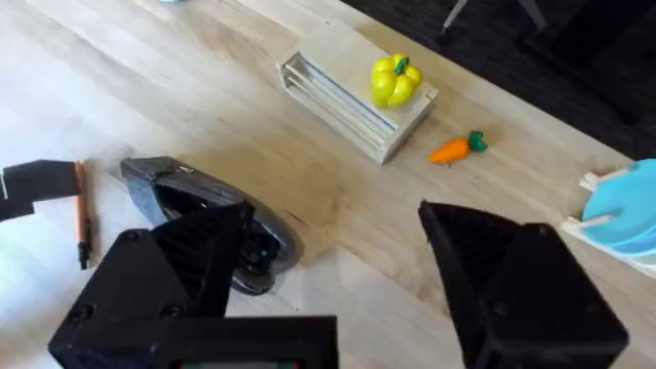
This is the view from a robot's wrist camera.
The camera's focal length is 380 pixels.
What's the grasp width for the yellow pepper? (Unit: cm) 5.6
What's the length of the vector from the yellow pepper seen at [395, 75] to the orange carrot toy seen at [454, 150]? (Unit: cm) 13.6
